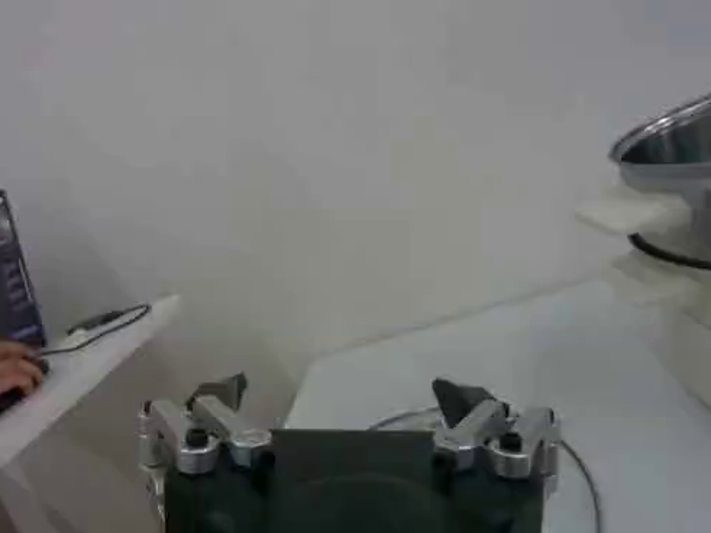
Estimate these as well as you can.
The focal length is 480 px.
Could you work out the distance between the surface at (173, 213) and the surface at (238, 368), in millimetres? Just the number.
302
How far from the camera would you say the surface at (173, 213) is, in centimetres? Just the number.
77.5
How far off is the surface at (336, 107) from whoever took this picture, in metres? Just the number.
0.684
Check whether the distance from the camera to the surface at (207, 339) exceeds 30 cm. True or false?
true
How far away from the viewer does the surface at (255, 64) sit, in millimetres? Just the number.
677
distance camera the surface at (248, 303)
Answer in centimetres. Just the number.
81.4
